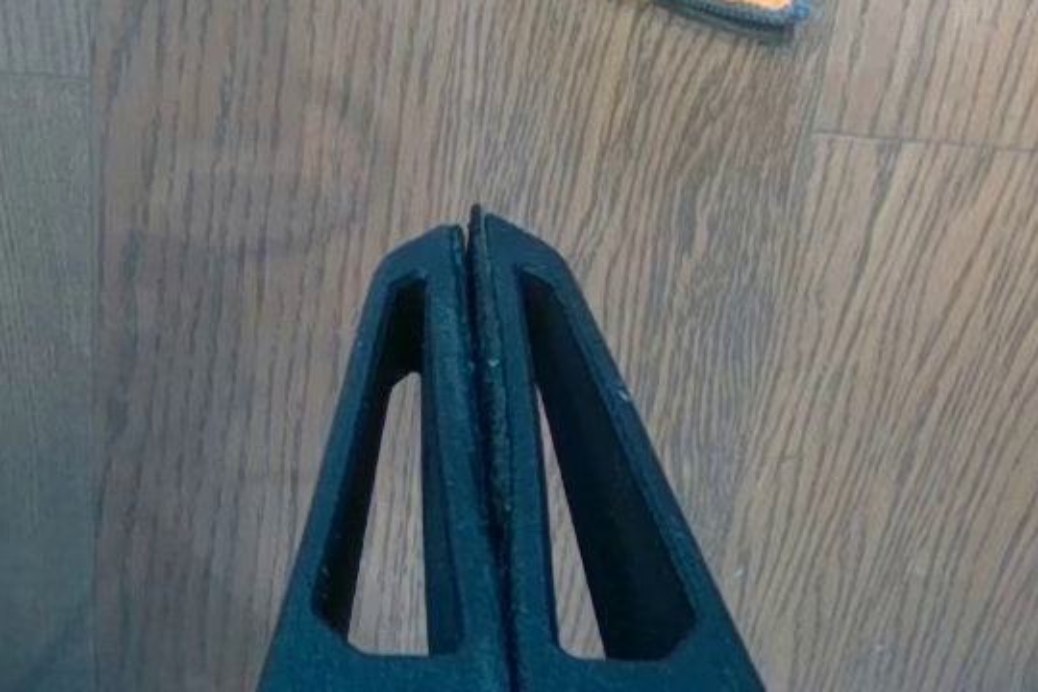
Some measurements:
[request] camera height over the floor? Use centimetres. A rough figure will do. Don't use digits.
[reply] Forty-four centimetres
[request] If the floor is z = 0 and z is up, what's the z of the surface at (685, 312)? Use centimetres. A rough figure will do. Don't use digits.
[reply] Zero centimetres
